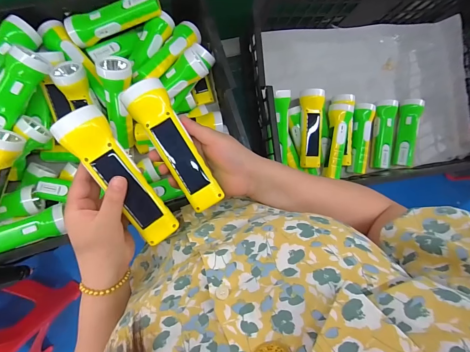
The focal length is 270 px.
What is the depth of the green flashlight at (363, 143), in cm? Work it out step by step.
Edge pixels: (366, 103), (355, 174)
True size ≈ 18.3 cm
Size in pixels = √((366 - 355)² + (174 - 103)²) = 72 px
Distance = focal length × true size / size in pixels = 270 × 18.3 / 72 = 68.6 cm
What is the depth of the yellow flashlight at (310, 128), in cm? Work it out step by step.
Edge pixels: (312, 88), (313, 168)
True size ≈ 18.2 cm
Size in pixels = √((313 - 312)² + (168 - 88)²) = 80 px
Distance = focal length × true size / size in pixels = 270 × 18.2 / 80 = 61.4 cm
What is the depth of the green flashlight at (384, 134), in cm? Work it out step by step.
Edge pixels: (388, 99), (378, 169)
True size ≈ 18.2 cm
Size in pixels = √((388 - 378)² + (169 - 99)²) = 71 px
Distance = focal length × true size / size in pixels = 270 × 18.2 / 71 = 69.2 cm
